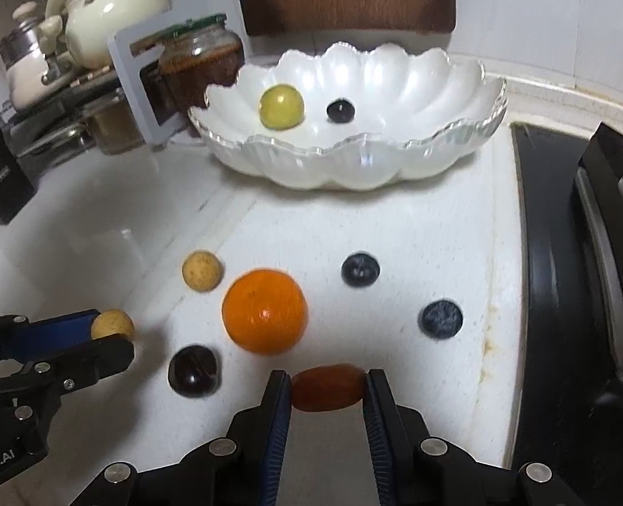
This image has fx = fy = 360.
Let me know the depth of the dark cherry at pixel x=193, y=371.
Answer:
0.162 meters.
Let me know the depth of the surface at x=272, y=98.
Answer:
0.341 meters.
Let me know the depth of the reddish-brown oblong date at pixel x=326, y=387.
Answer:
0.116 meters.
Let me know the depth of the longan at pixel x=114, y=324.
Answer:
0.147 meters.
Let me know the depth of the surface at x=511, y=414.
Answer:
0.137 meters.
